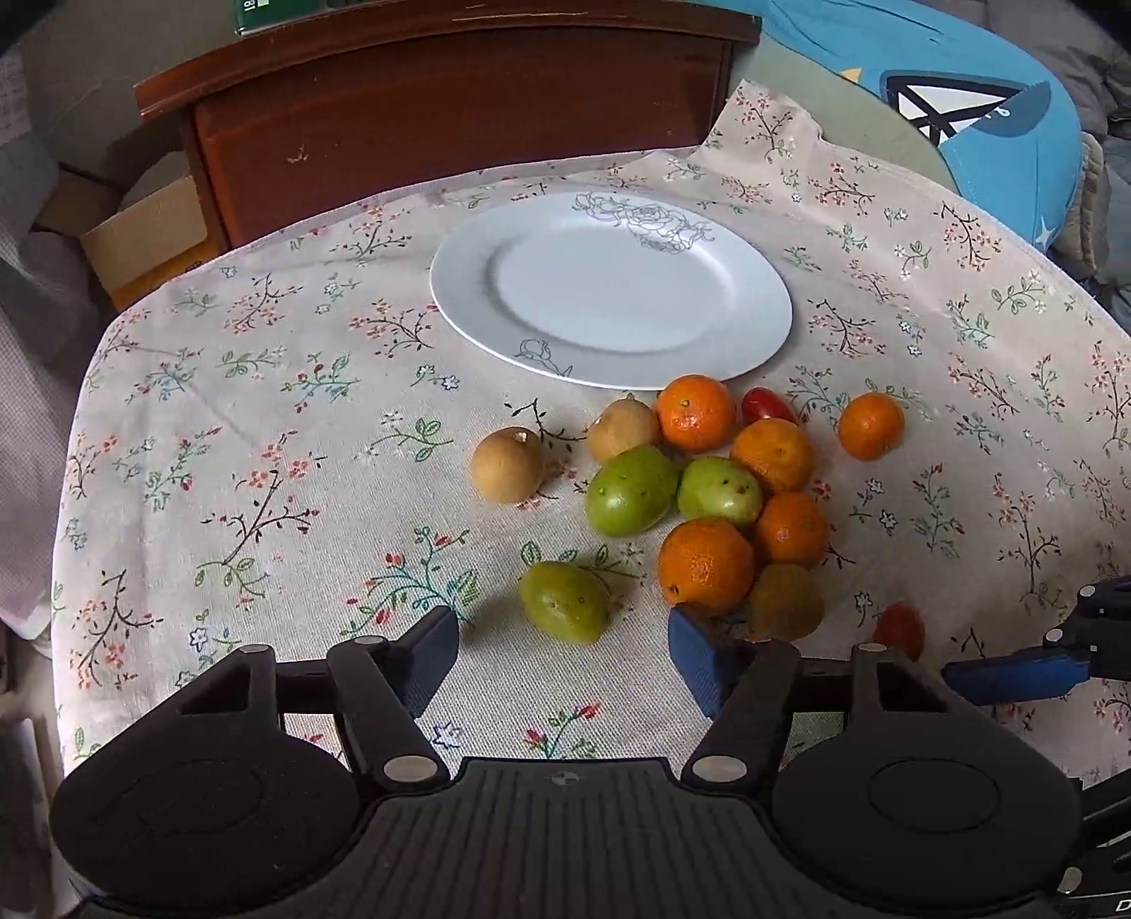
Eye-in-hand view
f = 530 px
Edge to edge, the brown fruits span 0.03 metres.
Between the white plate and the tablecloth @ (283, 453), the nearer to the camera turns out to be the tablecloth.
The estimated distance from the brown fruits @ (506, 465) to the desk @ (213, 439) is 0.16 metres.
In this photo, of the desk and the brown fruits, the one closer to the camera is the brown fruits.
